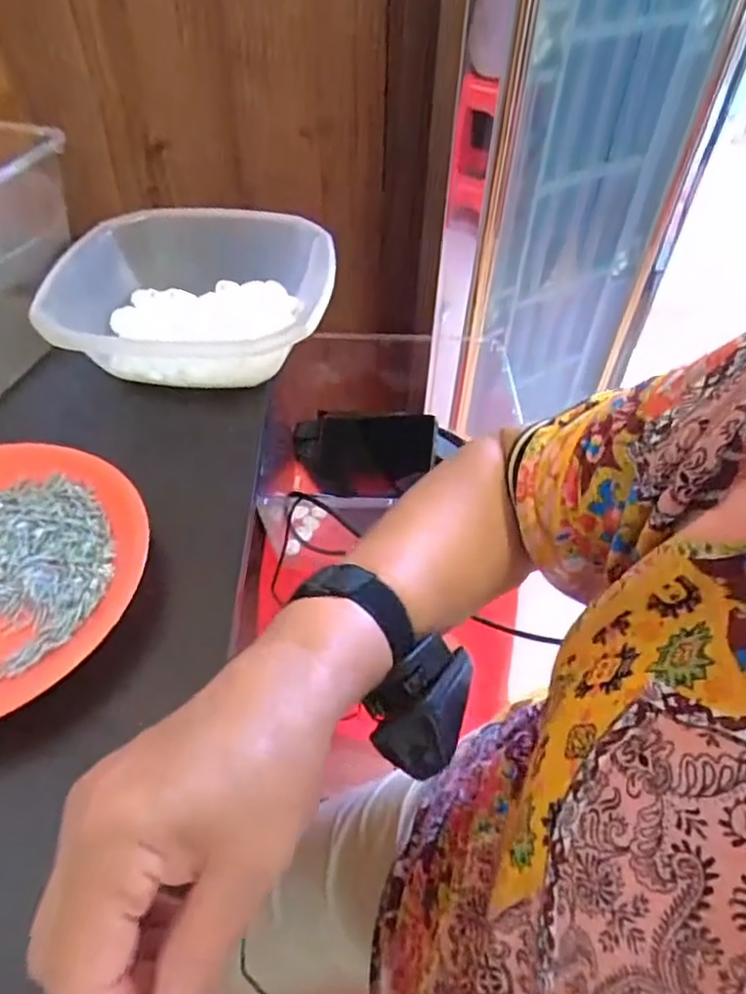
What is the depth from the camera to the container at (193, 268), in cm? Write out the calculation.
Edge pixels: (34, 295), (332, 293)
Physical span across the view ≈ 24.1 cm
Span in the image = √((332 − 34)² + (295 − 293)²) = 298 px
Focal length ≈ 620 px
Depth = focal length × physical span / span in the image = 620 × 24.1 / 298 = 50.1 cm
